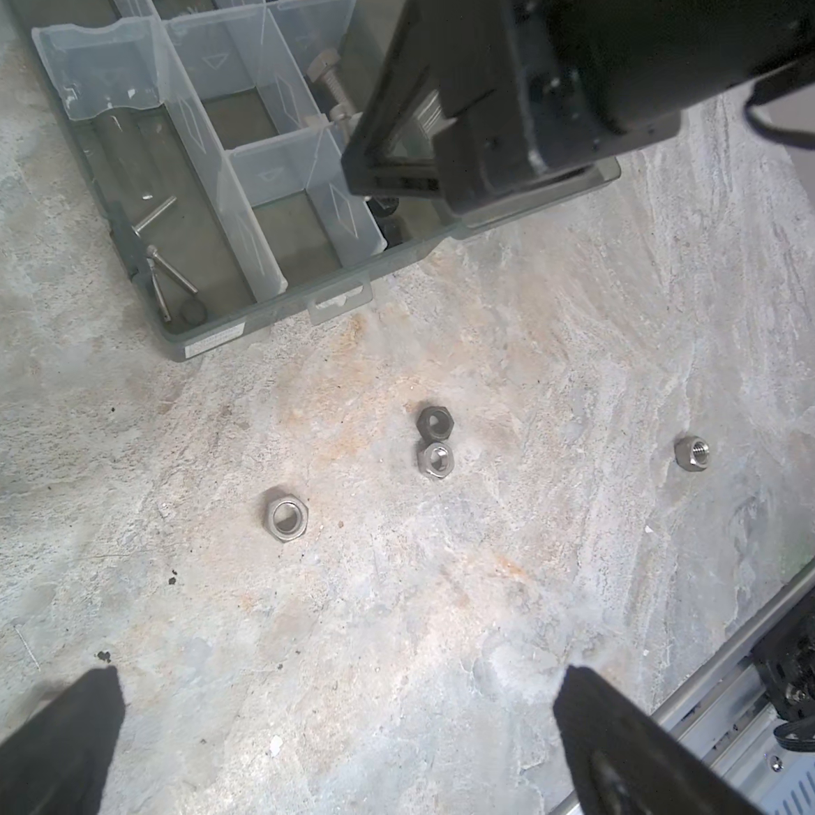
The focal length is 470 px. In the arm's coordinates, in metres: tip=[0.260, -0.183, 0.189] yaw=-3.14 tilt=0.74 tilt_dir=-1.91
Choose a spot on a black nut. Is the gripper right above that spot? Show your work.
Black nut: pixel (435, 418)
Where the gripper would land: (239, 592)
Error right in the picture: about 0.125 m
Error up in the picture: about 0.102 m
Picture right, in the arm's axes = (cos(yaw), sin(yaw)) = (cos(-3.14), sin(-3.14)) = (-1.000, -0.002)
Picture up, in the arm's axes = (-sin(yaw), cos(yaw)) = (0.002, -1.000)
Move = error right * picture right + error up * picture up = 0.125 * (-1.000, -0.002) + 0.102 * (0.002, -1.000) = (-0.125, -0.102) m
New position = tip + move = (0.260, -0.183) + (-0.125, -0.102) = (0.135, -0.285) m
Length of the move = sqrt((-0.125)^2 + (-0.102)^2) = 0.161 m
Lined up (within 0.02 m)? 0.161 >= 0.02, so no
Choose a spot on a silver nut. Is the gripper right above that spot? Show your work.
Silver nut: pixel (691, 450)
Where the gripper would land: (239, 592)
Error right in the picture: about 0.351 m
Error up in the picture: about 0.090 m
Picture right, in the arm's axes = (cos(yaw), sin(yaw)) = (cos(-3.14), sin(-3.14)) = (-1.000, -0.002)
Picture up, in the arm's axes = (-sin(yaw), cos(yaw)) = (0.002, -1.000)
Move = error right * picture right + error up * picture up = 0.351 * (-1.000, -0.002) + 0.090 * (0.002, -1.000) = (-0.351, -0.091) m
New position = tip + move = (0.260, -0.183) + (-0.351, -0.091) = (-0.091, -0.274) m
Length of the move = sqrt((-0.351)^2 + (-0.091)^2) = 0.363 m
Lined up (within 0.02 m)? 0.363 >= 0.02, so no
